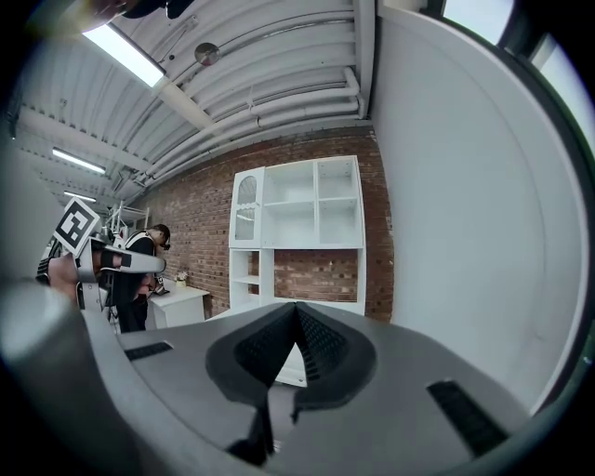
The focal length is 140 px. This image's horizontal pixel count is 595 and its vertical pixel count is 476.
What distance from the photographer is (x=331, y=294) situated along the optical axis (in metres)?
1.103

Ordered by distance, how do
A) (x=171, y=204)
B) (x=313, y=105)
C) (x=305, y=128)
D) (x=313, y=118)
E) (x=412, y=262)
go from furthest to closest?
(x=171, y=204)
(x=305, y=128)
(x=313, y=118)
(x=313, y=105)
(x=412, y=262)

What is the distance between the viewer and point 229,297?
1.332m

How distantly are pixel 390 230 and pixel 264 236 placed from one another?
102.1 centimetres

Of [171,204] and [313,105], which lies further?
[171,204]

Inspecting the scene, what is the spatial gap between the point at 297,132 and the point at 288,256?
1354mm

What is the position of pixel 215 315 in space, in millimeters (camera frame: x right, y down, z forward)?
(-971, 959, 1344)

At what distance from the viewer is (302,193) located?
1171 millimetres

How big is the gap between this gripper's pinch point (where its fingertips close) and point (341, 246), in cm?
78.7

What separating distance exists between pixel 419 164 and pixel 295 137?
1282mm

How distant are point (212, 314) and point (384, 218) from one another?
81.58 inches

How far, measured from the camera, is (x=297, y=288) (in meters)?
1.178

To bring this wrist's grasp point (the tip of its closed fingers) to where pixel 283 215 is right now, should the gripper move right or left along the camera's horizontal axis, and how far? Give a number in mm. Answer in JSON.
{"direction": "left", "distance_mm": 127}

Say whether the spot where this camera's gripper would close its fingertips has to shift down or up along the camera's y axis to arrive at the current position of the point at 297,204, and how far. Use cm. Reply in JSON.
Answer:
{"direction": "up", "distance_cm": 26.4}

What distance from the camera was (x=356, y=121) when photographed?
3.857 ft

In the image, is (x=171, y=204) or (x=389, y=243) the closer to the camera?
(x=389, y=243)

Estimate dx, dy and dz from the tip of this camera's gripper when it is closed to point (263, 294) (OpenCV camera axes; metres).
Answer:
(-0.253, 0.400, 0.865)

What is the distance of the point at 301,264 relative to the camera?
3.925 feet

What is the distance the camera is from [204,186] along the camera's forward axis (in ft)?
5.337

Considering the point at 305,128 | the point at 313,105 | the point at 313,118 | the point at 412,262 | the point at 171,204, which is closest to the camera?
the point at 412,262

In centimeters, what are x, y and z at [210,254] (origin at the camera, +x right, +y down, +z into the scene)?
(-102.5, 24.4, 145.9)

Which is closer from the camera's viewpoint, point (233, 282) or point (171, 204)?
point (233, 282)

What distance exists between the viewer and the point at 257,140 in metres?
1.468

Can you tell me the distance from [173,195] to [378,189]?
2.900 meters

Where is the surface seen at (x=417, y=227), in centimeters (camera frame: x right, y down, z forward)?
(68.3, -3.5, 65.5)

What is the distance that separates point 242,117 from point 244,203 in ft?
2.934

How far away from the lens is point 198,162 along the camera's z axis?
169.9cm
